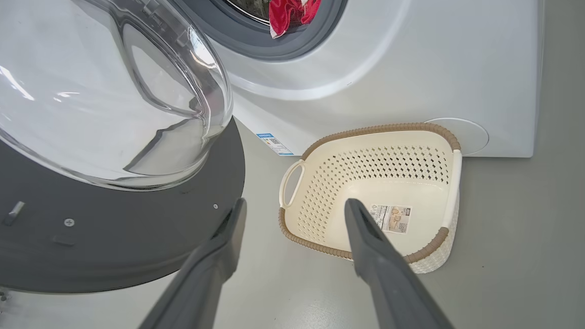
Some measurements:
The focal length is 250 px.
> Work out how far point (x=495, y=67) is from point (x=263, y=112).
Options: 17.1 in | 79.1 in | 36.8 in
17.1 in
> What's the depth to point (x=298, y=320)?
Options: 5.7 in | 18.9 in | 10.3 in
18.9 in
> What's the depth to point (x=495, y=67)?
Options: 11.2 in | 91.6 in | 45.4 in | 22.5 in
11.2 in
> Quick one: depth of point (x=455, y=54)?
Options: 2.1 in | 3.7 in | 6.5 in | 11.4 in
11.4 in
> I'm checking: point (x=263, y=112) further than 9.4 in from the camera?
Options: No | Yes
Yes
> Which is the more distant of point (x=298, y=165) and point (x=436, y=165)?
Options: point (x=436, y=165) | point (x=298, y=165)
point (x=298, y=165)
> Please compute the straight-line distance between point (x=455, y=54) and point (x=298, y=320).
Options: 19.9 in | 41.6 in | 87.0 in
19.9 in
